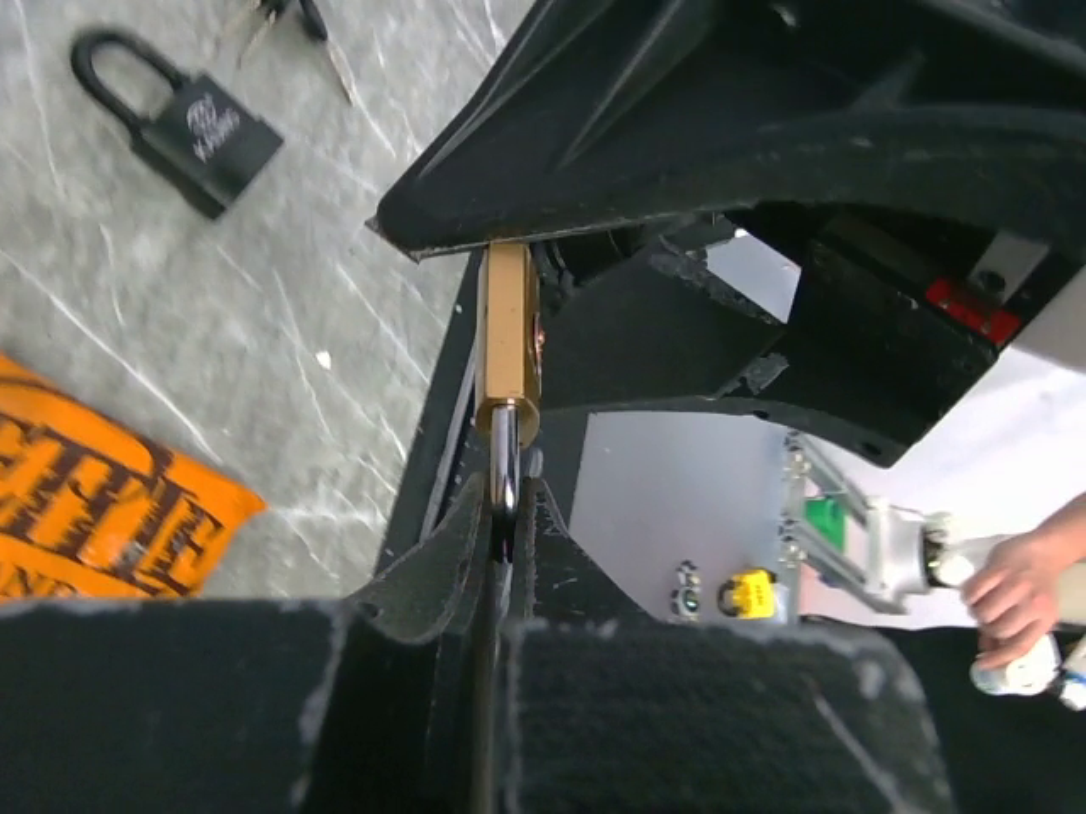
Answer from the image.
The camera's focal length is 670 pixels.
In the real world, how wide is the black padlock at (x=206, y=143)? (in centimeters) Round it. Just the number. 5
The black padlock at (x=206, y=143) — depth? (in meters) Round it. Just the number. 0.31
